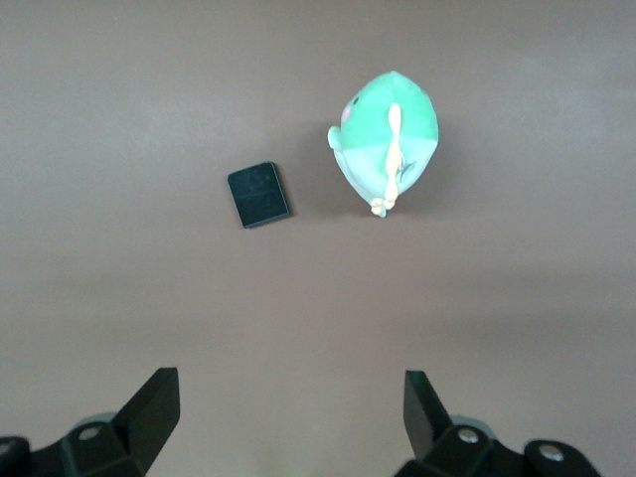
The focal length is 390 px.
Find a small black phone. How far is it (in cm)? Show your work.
Position in the image: (257, 194)
Edges: (250, 167), (268, 223)
Apparent size = sqrt((268 - 250)**2 + (223 - 167)**2) = 59 px
Real size ~ 8.6 cm
Distance = focal length * real size / apparent size = 390 * 8.6 / 59 = 56.8 cm
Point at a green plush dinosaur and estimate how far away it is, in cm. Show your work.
Position in the image: (386, 139)
Edges: (346, 104), (422, 172)
Apparent size = sqrt((422 - 346)**2 + (172 - 104)**2) = 102 px
Real size ~ 10.6 cm
Distance = focal length * real size / apparent size = 390 * 10.6 / 102 = 40.5 cm
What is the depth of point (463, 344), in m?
0.586
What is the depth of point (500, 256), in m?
0.561
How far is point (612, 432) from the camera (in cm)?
58.8
